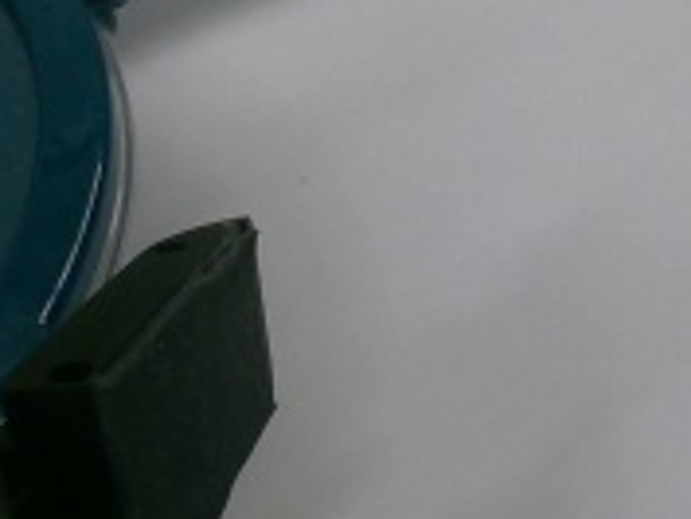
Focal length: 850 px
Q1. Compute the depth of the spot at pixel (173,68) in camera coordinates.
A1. 23.0 centimeters

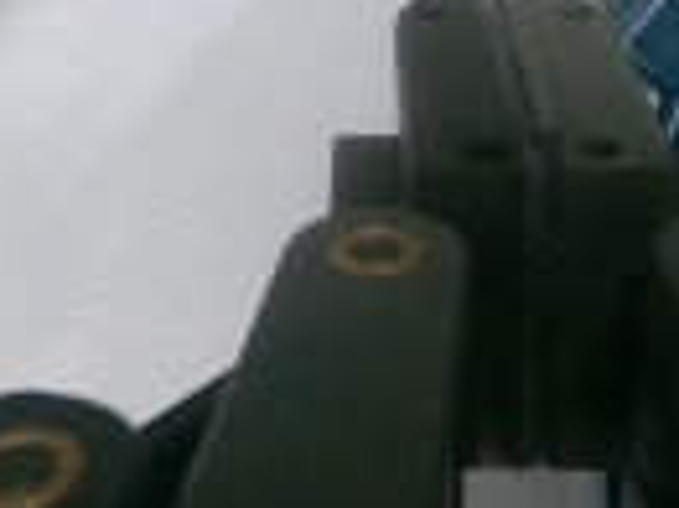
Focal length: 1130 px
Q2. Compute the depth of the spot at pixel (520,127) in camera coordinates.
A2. 9.0 centimeters

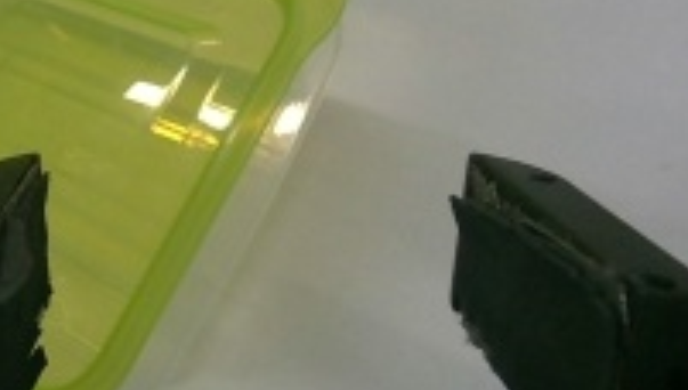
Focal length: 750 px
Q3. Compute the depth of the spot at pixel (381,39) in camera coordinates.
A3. 19.6 centimeters

